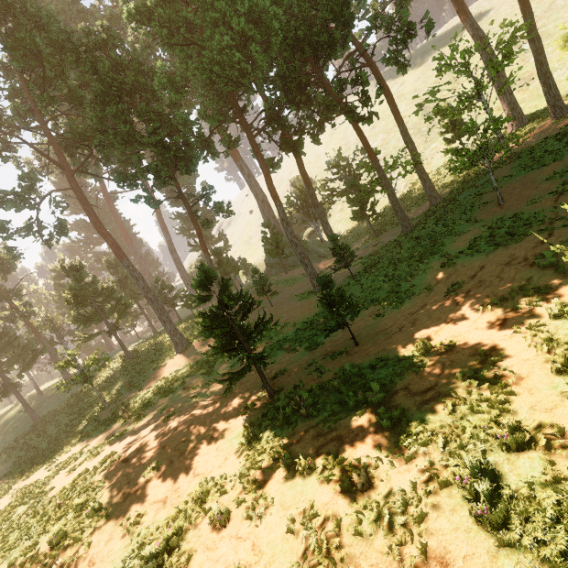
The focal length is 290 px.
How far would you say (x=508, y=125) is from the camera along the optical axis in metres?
26.8

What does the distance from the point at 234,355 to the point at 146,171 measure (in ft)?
56.7

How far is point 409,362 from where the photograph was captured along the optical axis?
31.9 ft

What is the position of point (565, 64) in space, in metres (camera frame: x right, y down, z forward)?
(29.29, -22.78, 30.48)

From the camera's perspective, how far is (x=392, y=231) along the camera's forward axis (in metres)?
27.3

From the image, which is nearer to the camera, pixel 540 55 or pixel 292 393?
pixel 292 393

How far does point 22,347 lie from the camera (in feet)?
96.3

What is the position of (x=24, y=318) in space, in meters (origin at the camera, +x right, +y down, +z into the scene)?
(-28.30, 3.77, 31.96)

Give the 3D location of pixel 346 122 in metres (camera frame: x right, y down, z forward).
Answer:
(14.32, -36.76, 66.78)

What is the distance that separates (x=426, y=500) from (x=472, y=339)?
212 inches

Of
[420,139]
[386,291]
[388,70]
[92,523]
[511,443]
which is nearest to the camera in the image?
[511,443]

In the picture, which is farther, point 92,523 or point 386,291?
point 386,291

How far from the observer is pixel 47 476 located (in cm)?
1561

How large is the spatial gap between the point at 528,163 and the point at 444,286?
12340 mm

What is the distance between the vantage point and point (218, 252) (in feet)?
114

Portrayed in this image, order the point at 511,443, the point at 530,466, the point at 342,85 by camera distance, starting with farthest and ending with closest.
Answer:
1. the point at 342,85
2. the point at 511,443
3. the point at 530,466

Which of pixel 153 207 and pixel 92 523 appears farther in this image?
pixel 153 207

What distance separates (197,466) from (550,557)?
31.1ft

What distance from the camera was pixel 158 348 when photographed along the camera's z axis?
1115 inches

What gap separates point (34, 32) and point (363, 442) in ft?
116

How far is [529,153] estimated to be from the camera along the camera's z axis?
1992cm

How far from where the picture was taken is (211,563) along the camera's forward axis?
21.8 ft

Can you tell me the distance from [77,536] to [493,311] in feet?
49.7
